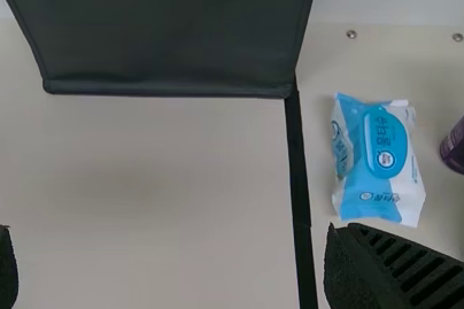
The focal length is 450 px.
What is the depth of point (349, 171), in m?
0.452
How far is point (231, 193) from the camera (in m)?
0.489
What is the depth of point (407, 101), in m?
0.499
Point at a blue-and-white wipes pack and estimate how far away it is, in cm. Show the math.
Location: (379, 185)
Endpoints: (379, 102), (379, 217)
Apparent size = 217 − 102 = 115 px
Actual size ≈ 12.3 cm
Distance = focal length × actual size ÷ apparent size = 450 × 12.3 ÷ 115 = 48.1 cm
